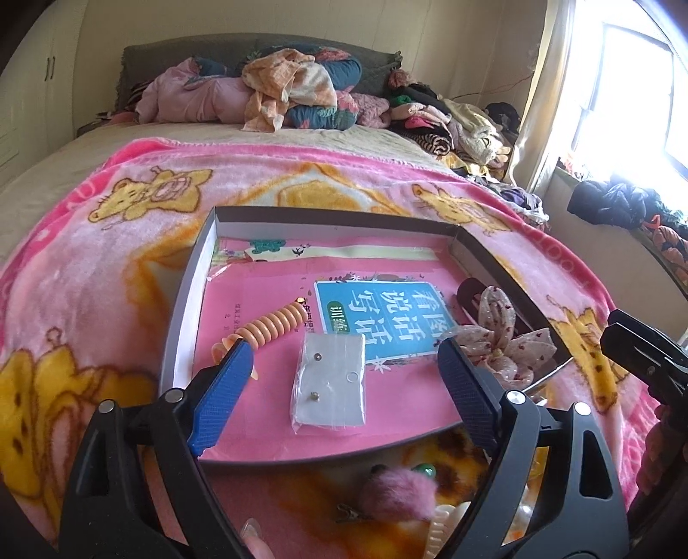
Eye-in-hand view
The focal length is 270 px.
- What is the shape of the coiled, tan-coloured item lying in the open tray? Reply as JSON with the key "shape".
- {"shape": "spiral"}
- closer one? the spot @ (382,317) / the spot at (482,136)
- The spot @ (382,317)
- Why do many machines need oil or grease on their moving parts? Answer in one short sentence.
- It reduces friction, so the parts wear less and stay cooler.
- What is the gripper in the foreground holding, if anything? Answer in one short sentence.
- The gripper's jaws are open and it isn't holding anything.
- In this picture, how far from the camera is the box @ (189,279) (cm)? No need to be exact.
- 16 centimetres
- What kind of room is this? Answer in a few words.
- A bedroom
